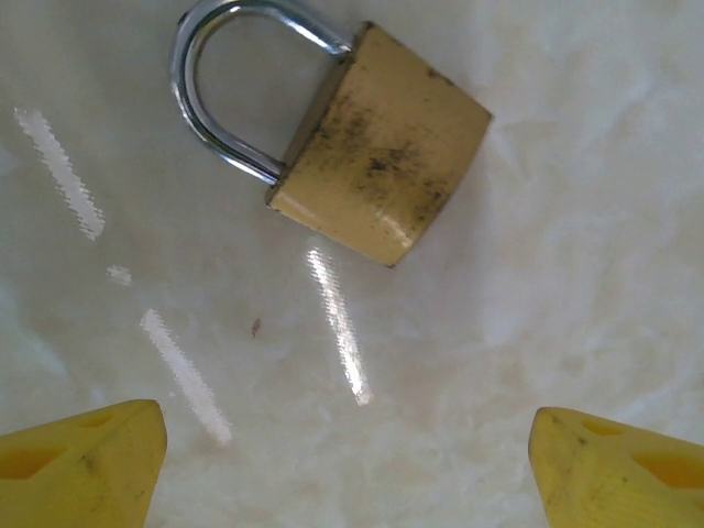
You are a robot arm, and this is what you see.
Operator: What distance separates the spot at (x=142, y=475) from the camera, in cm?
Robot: 8.6 centimetres
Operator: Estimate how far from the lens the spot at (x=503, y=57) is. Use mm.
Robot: 115 millimetres
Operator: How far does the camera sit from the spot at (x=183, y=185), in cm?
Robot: 11.3 centimetres
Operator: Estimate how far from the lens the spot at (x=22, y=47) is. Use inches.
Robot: 3.7 inches
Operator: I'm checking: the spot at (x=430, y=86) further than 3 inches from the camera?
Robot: yes
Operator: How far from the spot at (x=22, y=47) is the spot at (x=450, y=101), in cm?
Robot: 9.6 centimetres
